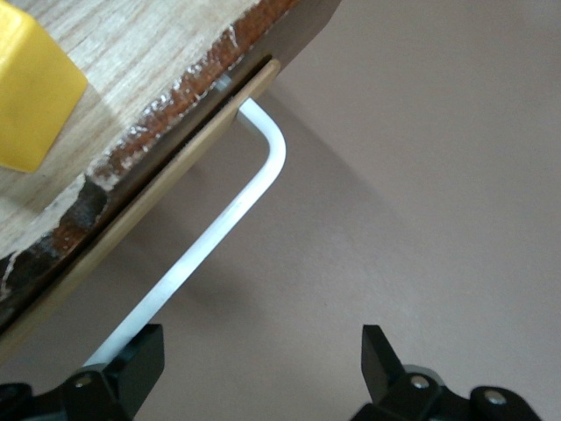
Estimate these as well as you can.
How far do I need to slide sideways to line up with the yellow block seen at x=26, y=96?
Answer:
left: 0.085 m
Find the depth of the yellow block seen at x=26, y=96.
Answer:
approx. 0.126 m
Identify whether the end effector should move up or down in the wrist image to point at the white loop handle seen at x=230, y=210.
Answer:
up
